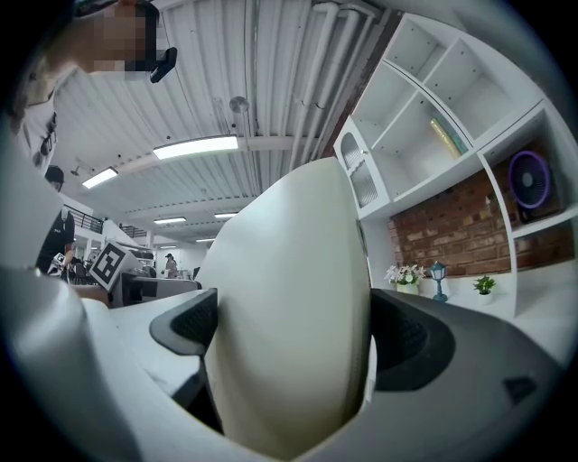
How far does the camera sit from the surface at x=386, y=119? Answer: I'd say 26.6 in.
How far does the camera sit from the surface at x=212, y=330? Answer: I'd say 3.0 in.
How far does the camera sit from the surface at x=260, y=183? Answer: I'd say 130.5 in.
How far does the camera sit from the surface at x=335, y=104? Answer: I'd say 44.8 in.
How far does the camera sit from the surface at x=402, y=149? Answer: I'd say 23.9 in.
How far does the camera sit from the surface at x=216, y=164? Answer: I'd say 92.6 in.
